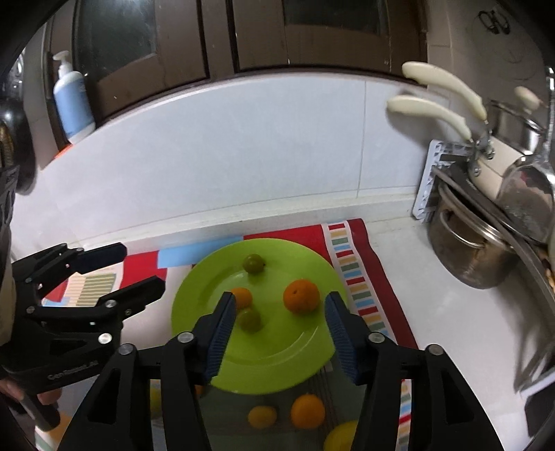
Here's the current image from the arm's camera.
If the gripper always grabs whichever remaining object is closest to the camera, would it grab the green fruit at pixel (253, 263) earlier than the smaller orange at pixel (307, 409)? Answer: No
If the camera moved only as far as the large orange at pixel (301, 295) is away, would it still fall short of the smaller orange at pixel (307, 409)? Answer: No
